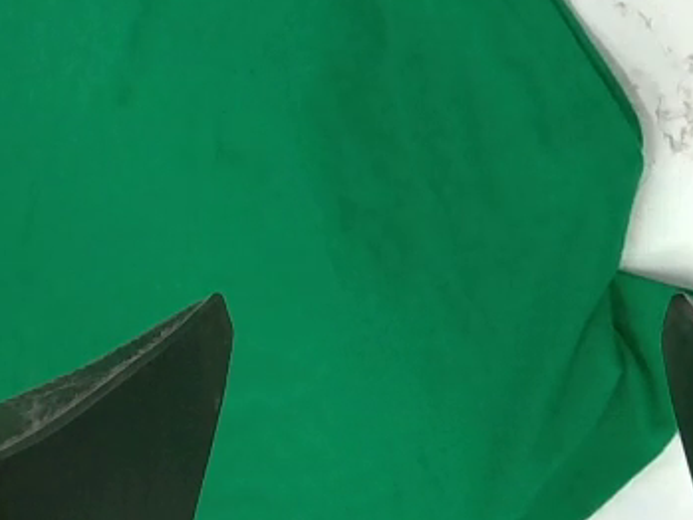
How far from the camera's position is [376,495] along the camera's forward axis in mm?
358

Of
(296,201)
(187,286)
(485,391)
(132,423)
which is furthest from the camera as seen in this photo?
(187,286)

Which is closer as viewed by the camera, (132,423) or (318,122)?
(132,423)

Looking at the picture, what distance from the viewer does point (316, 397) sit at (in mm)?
362

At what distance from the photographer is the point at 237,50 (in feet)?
1.149

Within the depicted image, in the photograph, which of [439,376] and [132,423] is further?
[439,376]

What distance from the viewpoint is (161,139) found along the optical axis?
0.374 m

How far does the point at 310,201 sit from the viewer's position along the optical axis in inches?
13.66

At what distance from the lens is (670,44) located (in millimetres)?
274

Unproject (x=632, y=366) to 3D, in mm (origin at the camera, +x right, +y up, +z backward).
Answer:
(111, -42, -293)

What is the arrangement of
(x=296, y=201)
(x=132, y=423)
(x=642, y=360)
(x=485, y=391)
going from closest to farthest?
(x=132, y=423), (x=642, y=360), (x=485, y=391), (x=296, y=201)

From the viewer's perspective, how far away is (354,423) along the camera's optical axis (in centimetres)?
35.6

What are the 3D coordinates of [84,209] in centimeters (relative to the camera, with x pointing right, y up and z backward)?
(-12.7, 2.6, -39.9)

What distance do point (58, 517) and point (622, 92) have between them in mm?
249

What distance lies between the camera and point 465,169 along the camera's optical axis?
0.315 m

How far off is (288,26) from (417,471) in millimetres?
203

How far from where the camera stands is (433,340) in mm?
333

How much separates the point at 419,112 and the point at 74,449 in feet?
0.808

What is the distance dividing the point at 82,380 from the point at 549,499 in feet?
0.843

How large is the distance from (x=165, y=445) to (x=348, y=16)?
243mm

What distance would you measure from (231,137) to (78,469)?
0.274m

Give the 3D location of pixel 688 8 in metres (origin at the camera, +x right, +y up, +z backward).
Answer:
(0.127, 0.093, -0.269)

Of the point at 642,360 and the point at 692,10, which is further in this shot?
the point at 642,360
